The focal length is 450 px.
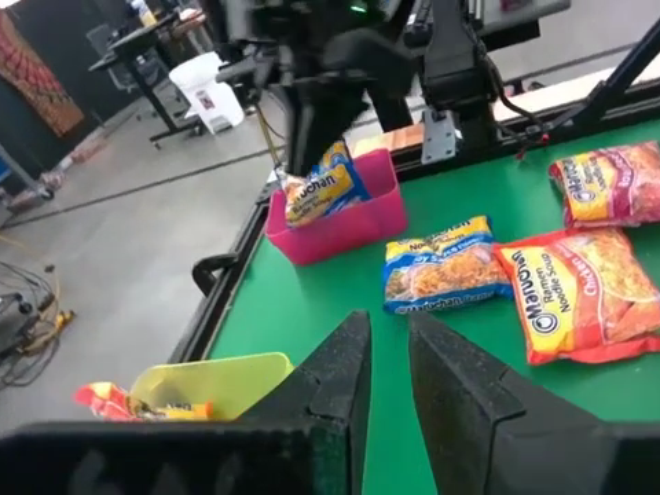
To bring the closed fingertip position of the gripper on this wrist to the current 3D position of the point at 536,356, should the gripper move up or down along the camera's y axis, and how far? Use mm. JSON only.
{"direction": "down", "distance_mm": 69}

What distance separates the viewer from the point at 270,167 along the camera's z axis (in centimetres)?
314.4

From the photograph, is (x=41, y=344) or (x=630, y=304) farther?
(x=41, y=344)

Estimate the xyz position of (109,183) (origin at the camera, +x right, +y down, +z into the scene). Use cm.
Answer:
(-208.3, -60.4, 429.1)

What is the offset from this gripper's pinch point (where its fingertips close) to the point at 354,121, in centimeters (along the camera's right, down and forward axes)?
(0.5, -12.2, 25.4)

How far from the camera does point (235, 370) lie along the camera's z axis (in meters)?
0.44

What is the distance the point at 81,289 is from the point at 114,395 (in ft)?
9.33

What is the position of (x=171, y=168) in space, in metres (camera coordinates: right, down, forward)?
(-1.374, -0.686, 3.927)

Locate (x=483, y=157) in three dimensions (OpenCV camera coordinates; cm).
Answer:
(21.9, -12.8, 62.7)

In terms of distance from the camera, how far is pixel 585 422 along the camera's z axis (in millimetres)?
55

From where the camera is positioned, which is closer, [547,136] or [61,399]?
[547,136]

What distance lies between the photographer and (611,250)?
0.40 meters

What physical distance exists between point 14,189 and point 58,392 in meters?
3.46

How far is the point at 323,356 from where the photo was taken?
79 mm

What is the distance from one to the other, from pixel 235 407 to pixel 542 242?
35.7 centimetres

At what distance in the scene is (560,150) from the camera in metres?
0.57

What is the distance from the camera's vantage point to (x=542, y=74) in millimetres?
2486

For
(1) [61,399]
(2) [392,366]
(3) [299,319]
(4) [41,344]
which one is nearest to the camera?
(2) [392,366]

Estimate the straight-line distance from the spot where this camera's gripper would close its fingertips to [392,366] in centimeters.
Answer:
34.3

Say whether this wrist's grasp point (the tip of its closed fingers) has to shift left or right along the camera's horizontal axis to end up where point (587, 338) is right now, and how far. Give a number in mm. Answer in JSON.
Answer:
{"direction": "right", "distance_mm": 192}

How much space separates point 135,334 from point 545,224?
2.20 meters

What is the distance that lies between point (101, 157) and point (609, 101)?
548.9 centimetres

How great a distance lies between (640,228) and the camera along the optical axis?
0.43m

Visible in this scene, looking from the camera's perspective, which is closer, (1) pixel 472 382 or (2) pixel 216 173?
(1) pixel 472 382

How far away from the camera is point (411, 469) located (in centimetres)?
35.3

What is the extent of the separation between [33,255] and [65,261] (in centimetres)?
61.2

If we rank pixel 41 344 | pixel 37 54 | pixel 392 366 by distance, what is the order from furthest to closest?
1. pixel 37 54
2. pixel 41 344
3. pixel 392 366
